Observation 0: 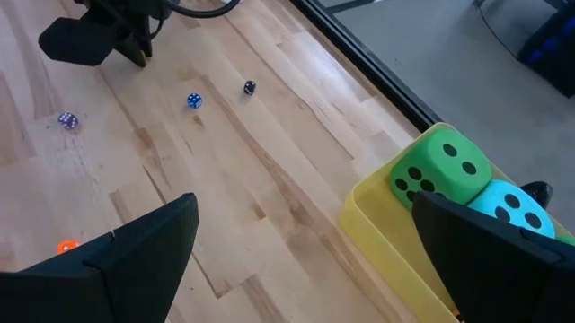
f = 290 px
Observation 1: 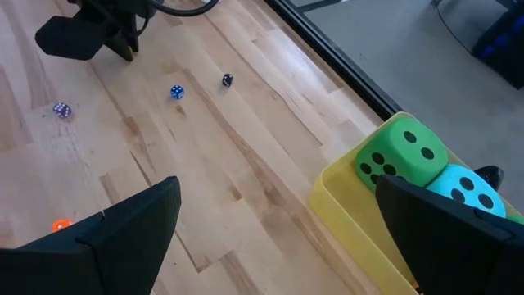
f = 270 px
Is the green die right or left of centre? Right
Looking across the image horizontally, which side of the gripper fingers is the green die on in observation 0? Right
